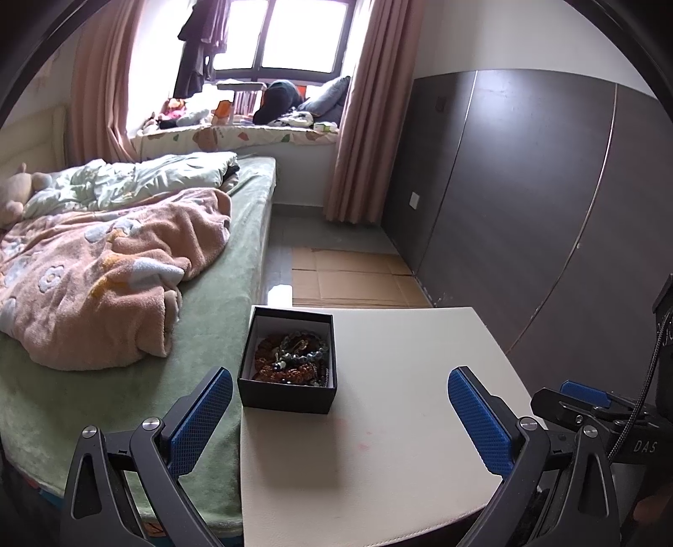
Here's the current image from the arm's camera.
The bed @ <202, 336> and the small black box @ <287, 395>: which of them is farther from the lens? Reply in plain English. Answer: From the camera's viewpoint, the farther of the bed @ <202, 336> and the small black box @ <287, 395> is the bed.
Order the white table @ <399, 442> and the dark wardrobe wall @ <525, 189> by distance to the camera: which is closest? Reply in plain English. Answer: In the depth comparison of the white table @ <399, 442> and the dark wardrobe wall @ <525, 189>, the closer one is the white table.
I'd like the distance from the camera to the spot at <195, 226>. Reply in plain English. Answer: The depth of the spot at <195, 226> is 47.0 cm.
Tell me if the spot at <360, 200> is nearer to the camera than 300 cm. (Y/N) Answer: Y.
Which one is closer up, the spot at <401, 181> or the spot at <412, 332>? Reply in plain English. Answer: Comparing how far the spot at <401, 181> and the spot at <412, 332> are from the camera, the nearer is the spot at <412, 332>.
